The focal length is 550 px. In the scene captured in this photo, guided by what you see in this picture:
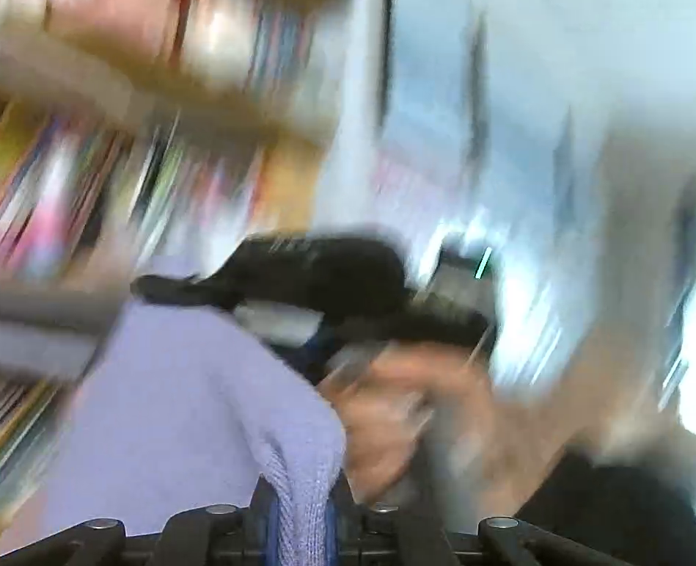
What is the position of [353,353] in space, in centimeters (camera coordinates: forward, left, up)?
(27.6, -0.3, -3.6)

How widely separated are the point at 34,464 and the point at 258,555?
2.009 ft

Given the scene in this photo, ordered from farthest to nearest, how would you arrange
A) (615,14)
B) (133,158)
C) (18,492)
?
(615,14), (133,158), (18,492)

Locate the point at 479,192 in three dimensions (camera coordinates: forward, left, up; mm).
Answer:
(1970, -484, 338)

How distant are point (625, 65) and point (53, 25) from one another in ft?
9.897

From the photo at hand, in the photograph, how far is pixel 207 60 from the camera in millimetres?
684

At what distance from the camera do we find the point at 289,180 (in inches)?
34.70

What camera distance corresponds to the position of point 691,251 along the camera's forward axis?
2849 mm

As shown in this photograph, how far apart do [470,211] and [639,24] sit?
5.208 ft

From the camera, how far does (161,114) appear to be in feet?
2.244

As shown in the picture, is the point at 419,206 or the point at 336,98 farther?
the point at 419,206

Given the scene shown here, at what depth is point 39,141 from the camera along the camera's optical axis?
581mm

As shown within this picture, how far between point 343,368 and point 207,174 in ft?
1.838

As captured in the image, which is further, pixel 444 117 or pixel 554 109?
pixel 554 109

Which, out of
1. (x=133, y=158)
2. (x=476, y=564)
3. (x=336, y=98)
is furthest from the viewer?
(x=336, y=98)

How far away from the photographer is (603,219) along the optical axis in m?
3.170

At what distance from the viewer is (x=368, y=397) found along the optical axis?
0.258 m

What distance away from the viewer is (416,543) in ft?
0.274

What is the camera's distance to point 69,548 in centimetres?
7.4

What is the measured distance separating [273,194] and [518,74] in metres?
1.998

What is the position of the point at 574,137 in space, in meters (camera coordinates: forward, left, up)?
(2.874, -1.293, 0.853)

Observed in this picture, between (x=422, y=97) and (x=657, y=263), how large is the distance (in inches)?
82.30

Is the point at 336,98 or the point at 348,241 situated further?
the point at 336,98
